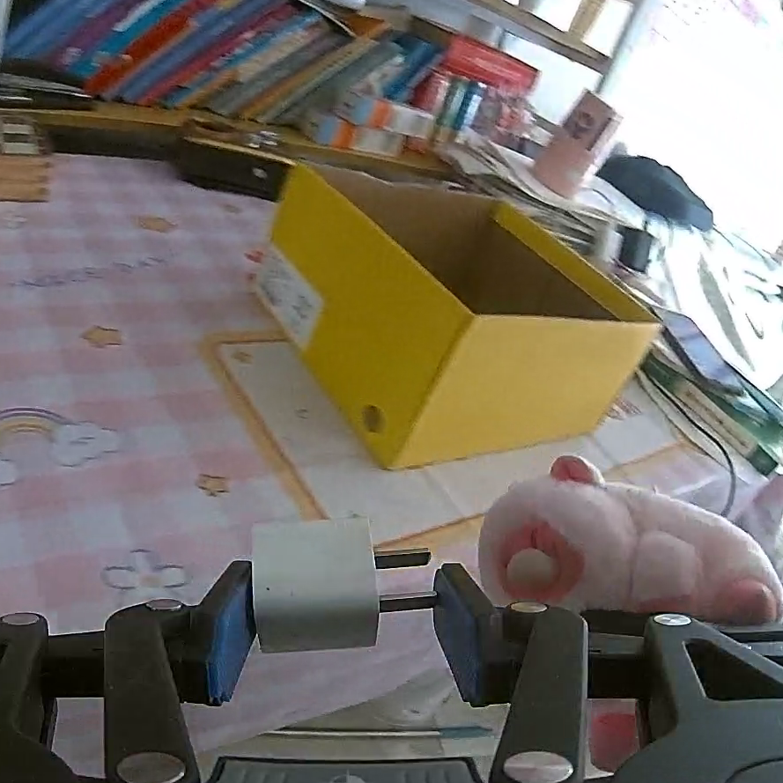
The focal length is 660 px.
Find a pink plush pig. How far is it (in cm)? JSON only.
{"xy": [575, 542], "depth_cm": 18.6}
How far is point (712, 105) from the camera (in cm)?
159.3
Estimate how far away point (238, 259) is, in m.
0.573
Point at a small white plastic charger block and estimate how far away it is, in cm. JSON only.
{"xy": [315, 569], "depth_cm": 12.9}
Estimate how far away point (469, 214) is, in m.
0.593
